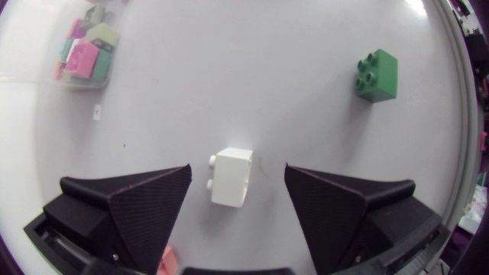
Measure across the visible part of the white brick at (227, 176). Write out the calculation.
Actual size ≈ 2.2 cm
Edge pixels: (211, 174), (249, 179)
Size in the image = √((249 - 211)² + (179 - 174)²) = 38 px
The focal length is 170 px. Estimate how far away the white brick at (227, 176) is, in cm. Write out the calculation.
Distance from the camera = focal length · actual size / size in the image = 170 · 2.2 / 38 = 9.8 cm
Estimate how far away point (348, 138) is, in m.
0.11
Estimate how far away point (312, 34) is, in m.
0.12
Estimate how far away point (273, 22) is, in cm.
12.3
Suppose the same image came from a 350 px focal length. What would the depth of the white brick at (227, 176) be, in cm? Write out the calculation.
Distance from the camera = focal length · actual size / size in the image = 350 · 2.2 / 38 = 20.3 cm
